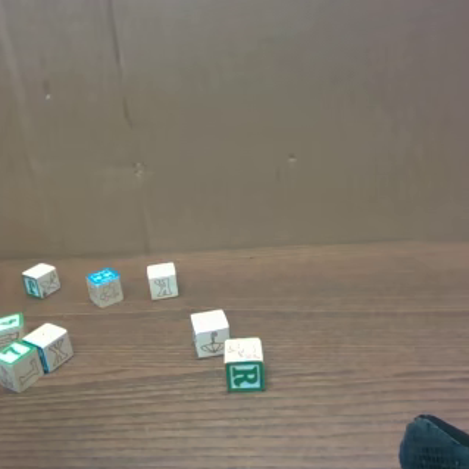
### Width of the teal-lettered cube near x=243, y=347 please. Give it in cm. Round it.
3

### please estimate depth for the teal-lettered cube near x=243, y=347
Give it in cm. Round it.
39

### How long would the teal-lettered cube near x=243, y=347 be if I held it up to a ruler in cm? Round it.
4

